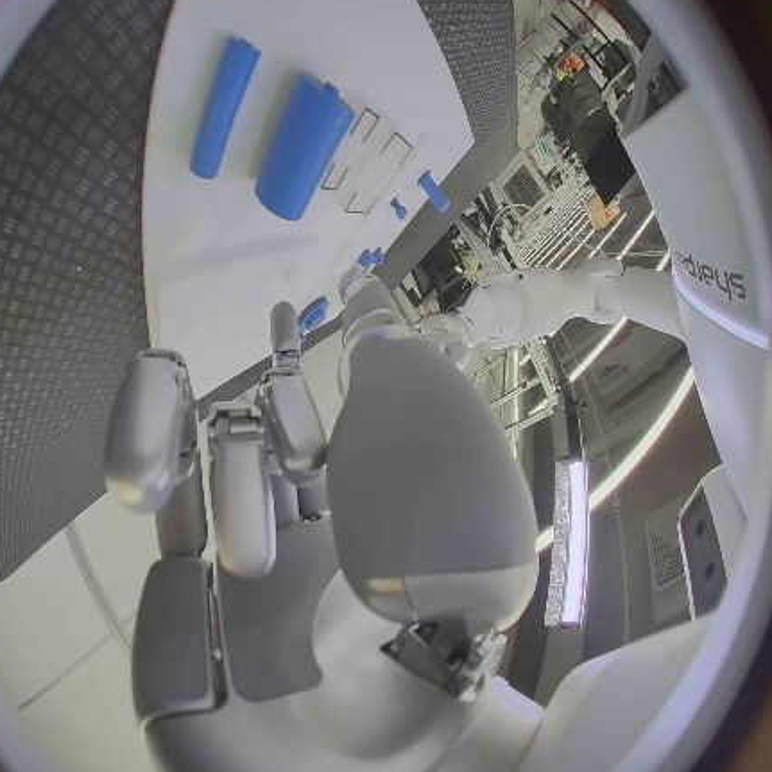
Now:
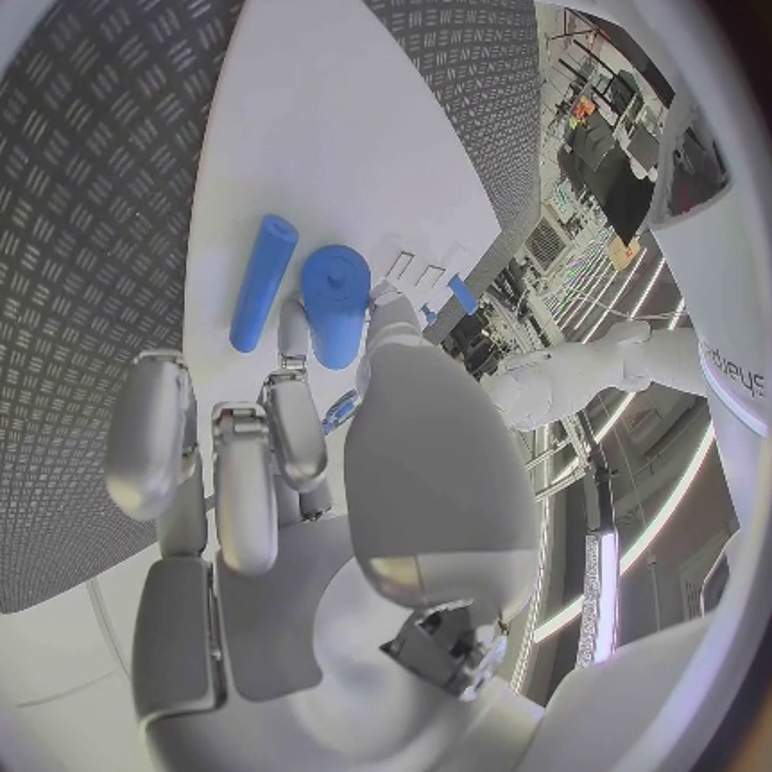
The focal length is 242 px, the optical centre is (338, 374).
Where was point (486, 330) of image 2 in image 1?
[459, 267]
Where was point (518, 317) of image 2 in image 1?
[491, 247]
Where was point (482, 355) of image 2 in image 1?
[455, 292]
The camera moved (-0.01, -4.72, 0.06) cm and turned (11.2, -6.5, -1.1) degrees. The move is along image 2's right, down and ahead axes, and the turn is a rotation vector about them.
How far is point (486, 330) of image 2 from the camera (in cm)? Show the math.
In image 1: (459, 267)
Lens distortion: too large to triangulate
Estimated depth ≈ 164.2 cm
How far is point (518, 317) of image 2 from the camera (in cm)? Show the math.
In image 1: (491, 247)
Lens distortion: too large to triangulate
Estimated depth ≈ 66.9 cm
